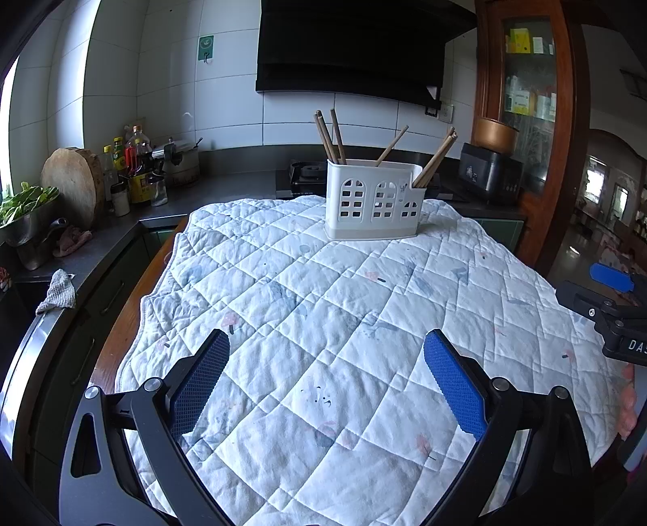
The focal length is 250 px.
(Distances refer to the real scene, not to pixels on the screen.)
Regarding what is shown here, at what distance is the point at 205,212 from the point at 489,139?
3.763ft

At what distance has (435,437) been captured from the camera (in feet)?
0.54

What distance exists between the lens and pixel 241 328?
0.891ft

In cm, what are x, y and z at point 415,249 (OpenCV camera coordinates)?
(16.9, -2.4, 45.5)

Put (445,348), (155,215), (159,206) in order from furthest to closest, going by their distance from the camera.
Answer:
(159,206)
(155,215)
(445,348)

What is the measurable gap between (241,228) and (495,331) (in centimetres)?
49.0

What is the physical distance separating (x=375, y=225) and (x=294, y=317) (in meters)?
0.26

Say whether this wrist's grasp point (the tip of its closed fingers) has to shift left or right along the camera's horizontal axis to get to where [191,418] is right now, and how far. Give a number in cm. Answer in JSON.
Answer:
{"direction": "left", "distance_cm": 4.7}

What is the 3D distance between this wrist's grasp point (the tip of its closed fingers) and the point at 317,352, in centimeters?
13.6

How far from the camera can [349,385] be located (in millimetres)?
216

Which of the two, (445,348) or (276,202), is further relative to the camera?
(276,202)

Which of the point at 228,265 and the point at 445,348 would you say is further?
the point at 228,265

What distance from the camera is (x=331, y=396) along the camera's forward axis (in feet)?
0.68

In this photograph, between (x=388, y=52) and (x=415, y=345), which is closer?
(x=415, y=345)

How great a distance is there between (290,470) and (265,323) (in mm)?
172

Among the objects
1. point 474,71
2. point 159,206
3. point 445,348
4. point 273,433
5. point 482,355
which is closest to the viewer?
point 445,348

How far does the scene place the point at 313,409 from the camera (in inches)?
7.63

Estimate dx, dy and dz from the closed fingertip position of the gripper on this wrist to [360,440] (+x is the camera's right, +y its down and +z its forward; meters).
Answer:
(0.029, 0.115, 0.039)

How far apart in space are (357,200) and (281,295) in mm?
218

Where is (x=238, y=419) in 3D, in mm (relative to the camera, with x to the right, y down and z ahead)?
(-77, 138, 177)

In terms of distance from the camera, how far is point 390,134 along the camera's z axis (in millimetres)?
1126

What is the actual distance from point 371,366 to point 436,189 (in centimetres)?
93.0

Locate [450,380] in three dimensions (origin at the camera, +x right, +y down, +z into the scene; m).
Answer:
(0.048, 0.046, 0.080)

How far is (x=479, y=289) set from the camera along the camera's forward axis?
0.35 m

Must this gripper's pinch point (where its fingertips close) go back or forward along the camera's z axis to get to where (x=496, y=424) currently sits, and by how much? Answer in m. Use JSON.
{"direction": "back", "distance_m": 0.084}

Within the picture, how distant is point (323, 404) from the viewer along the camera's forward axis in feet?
0.65

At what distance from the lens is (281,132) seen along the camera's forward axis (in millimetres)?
1034
